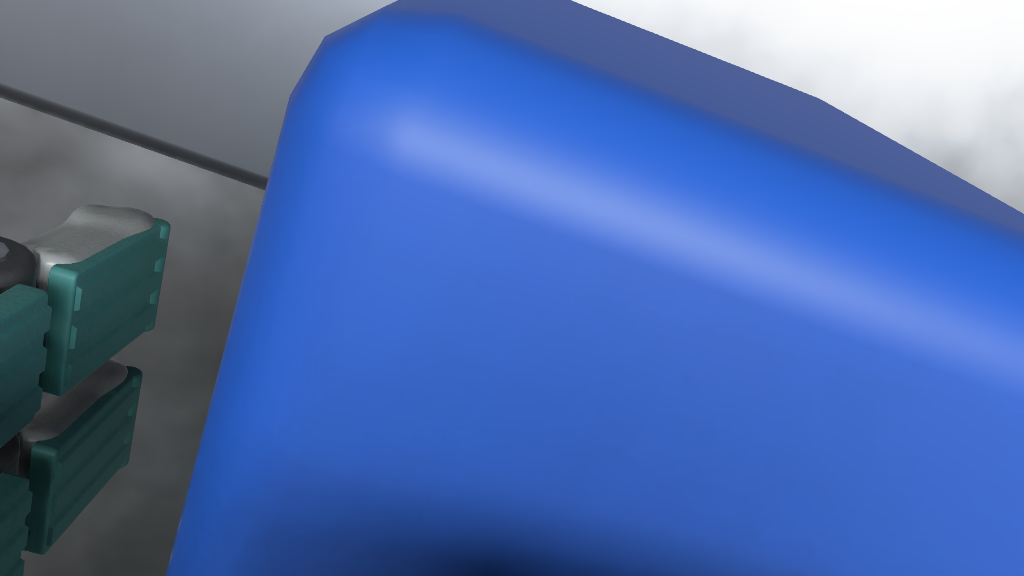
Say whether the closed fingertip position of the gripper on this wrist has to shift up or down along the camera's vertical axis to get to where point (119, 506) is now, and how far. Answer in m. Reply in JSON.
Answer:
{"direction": "down", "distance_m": 0.032}

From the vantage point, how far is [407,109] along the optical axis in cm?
4.2

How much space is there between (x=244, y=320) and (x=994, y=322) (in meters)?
0.043

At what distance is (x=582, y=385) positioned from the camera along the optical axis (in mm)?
47

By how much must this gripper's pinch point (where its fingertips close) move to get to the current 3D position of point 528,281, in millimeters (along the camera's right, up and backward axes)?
(6, 26, 103)

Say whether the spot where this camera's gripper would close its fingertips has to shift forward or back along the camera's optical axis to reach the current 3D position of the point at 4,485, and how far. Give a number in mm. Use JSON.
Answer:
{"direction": "back", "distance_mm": 39}

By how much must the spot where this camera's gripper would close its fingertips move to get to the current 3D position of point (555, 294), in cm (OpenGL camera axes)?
(0.7, 2.6, 10.2)

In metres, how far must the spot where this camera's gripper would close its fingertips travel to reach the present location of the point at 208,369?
0.089

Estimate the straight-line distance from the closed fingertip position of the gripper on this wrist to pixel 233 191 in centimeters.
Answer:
8.3

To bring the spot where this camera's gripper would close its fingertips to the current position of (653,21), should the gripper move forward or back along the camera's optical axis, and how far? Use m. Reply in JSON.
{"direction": "forward", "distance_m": 0.021}

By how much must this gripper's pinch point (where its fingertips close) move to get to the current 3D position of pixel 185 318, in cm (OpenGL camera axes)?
(-7.3, 1.9, -4.9)

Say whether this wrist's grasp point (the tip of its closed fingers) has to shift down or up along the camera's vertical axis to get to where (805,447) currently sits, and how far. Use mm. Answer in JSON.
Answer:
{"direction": "up", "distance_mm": 17}

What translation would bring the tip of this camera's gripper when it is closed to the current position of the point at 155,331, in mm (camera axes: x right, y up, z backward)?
(-81, 16, -51)

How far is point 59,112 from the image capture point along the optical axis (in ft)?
0.477

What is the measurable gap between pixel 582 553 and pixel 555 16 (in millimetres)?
44

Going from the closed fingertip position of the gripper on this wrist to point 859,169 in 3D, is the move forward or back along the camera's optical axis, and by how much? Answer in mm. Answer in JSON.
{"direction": "back", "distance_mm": 98}

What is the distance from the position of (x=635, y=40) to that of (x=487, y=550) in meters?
0.050

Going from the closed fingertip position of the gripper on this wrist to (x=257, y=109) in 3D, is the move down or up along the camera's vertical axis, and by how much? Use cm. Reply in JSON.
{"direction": "up", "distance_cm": 5.7}

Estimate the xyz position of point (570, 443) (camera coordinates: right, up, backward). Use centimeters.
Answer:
(0.3, -0.9, -4.9)

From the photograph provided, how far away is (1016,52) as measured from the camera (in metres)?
0.169
